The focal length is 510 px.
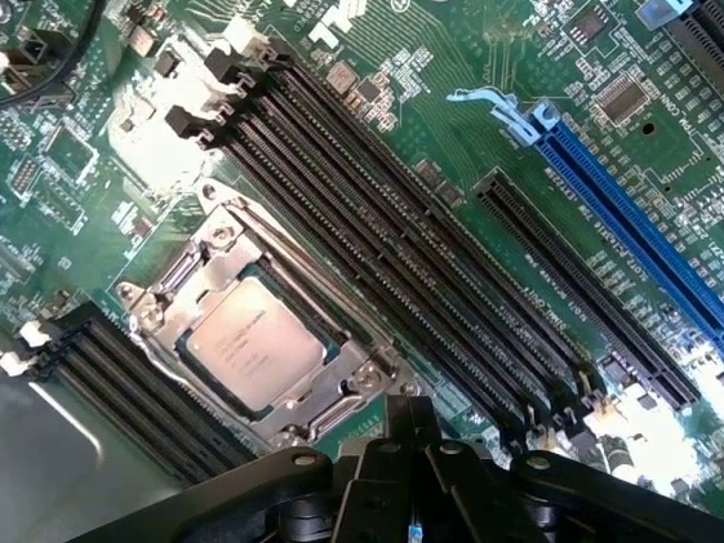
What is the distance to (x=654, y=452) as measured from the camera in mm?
167

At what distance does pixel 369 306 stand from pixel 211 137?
0.072 meters

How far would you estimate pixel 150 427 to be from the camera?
213mm

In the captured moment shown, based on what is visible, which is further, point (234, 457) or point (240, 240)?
point (234, 457)

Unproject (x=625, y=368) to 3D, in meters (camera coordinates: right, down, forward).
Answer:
(0.083, 0.031, 0.159)

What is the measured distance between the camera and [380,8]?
0.140m

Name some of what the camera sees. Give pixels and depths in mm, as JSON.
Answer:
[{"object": "cpu", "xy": [254, 343], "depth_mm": 179}, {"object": "green motherboard", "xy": [576, 152], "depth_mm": 131}]

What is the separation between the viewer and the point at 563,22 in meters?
0.131

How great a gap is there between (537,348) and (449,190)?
0.058 metres

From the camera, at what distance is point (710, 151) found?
0.133m

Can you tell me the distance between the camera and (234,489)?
9.3 centimetres

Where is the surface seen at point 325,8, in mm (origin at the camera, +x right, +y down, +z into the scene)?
(-10, -74, 143)

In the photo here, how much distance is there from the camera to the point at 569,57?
13.3 centimetres

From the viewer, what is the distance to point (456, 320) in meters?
0.163

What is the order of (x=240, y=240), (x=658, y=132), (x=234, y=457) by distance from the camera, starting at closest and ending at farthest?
1. (x=658, y=132)
2. (x=240, y=240)
3. (x=234, y=457)

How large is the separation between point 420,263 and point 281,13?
0.084m

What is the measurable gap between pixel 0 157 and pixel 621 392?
0.764ft

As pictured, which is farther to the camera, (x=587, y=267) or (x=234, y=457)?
(x=234, y=457)
